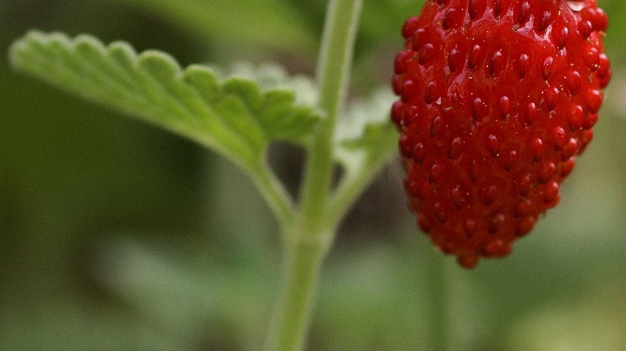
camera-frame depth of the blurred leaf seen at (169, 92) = 75 mm
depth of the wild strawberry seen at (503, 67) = 70 mm
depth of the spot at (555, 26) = 71 mm
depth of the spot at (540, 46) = 70 mm
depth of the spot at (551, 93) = 69 mm
